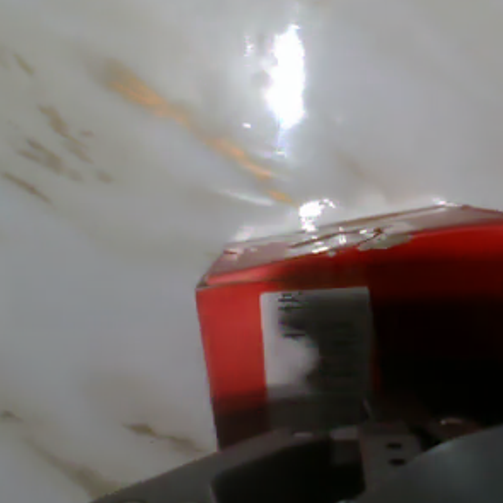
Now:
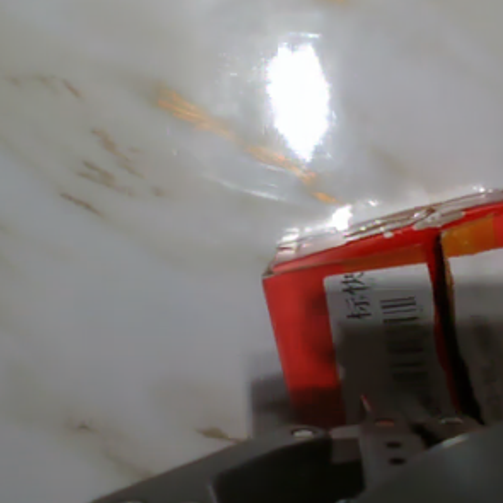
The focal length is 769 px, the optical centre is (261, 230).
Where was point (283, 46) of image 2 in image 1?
[252, 37]
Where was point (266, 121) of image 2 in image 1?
[227, 113]
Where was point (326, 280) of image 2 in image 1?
[262, 297]
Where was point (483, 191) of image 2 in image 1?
[442, 204]
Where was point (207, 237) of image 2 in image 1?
[155, 230]
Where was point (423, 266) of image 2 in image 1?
[364, 290]
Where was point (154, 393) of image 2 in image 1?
[89, 388]
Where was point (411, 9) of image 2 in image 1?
[386, 7]
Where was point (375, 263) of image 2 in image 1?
[315, 283]
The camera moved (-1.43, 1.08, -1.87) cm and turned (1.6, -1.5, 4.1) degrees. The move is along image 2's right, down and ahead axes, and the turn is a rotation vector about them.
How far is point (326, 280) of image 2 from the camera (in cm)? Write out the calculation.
In image 1: (262, 297)
Lens distortion: small
Without the rotation = (262, 297) rotated by (-1.6, 1.5, -4.1) degrees = (288, 318)
Parallax in x = 288 - 326 = -38 px
Pixels from centre = 288 - 261 = 27 px
Depth = (focal length · move right - pixels from centre · move ahead) / parallax = (769 · (-1.43) - 27 · (-1.87)) / (-38) = (-1099.67 - (-50.49)) / (-38) = -1049.18 / (-38) = 27.6 cm
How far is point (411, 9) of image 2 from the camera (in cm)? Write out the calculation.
In image 1: (386, 7)
Lens distortion: small
Without the rotation = (386, 7) rotated by (-1.6, 1.5, -4.1) degrees = (390, 20)
Parallax in x = 390 - 411 = -21 px
Pixels from centre = 390 - 261 = 129 px
Depth = (focal length · move right - pixels from centre · move ahead) / parallax = (769 · (-1.43) - 129 · (-1.87)) / (-21) = (-1099.67 - (-241.23)) / (-21) = -858.44 / (-21) = 40.9 cm
